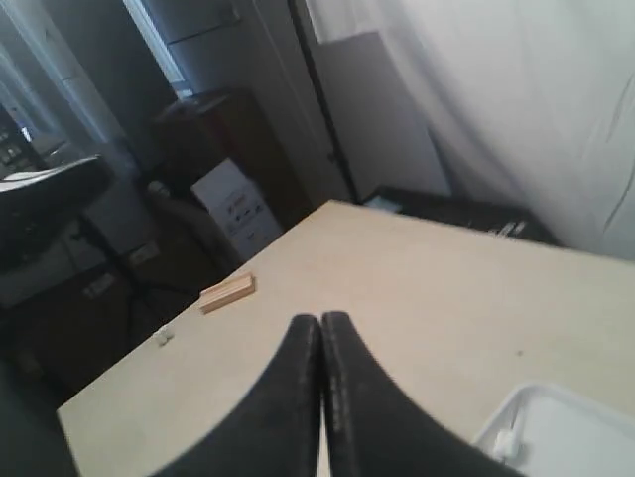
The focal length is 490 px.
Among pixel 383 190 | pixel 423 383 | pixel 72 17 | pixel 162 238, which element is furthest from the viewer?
pixel 72 17

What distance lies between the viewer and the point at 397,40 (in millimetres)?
1028

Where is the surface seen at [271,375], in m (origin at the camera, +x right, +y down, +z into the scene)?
(-0.008, 0.028, 0.088)

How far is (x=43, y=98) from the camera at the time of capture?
2196 mm

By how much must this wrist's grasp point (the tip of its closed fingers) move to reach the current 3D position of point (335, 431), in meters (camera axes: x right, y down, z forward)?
(0.001, -0.003, -0.049)

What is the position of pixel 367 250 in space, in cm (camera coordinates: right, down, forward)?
(9.8, 6.1, 92.9)

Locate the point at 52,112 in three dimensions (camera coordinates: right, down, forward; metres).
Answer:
(-1.189, -0.477, 2.223)

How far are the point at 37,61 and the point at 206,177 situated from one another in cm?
113.6

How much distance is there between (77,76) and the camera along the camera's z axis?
2.188m

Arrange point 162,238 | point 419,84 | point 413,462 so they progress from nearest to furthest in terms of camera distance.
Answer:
point 413,462, point 419,84, point 162,238

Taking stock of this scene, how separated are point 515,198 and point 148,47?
1.874 meters

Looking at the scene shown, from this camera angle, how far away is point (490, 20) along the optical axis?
78.9 cm

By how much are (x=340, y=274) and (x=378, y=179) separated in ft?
2.334

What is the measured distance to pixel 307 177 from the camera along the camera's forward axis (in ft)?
6.426

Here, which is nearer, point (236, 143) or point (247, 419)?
point (247, 419)

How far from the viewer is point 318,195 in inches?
77.87

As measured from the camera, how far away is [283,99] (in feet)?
5.713

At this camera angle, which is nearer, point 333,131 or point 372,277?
point 372,277

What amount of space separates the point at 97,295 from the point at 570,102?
1.726 metres

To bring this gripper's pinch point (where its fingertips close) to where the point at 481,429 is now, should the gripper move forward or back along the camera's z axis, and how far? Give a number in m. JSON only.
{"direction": "forward", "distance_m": 0.416}

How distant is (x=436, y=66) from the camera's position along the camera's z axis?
94.3 centimetres

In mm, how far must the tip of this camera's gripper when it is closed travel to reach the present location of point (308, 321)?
15

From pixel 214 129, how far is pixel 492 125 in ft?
3.528

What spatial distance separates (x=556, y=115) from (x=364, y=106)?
0.679 meters

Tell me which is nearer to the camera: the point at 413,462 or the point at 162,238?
the point at 413,462

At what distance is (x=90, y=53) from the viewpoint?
2.159 metres

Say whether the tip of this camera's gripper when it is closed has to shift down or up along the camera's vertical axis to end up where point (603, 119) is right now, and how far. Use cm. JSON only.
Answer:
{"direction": "up", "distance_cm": 17.7}
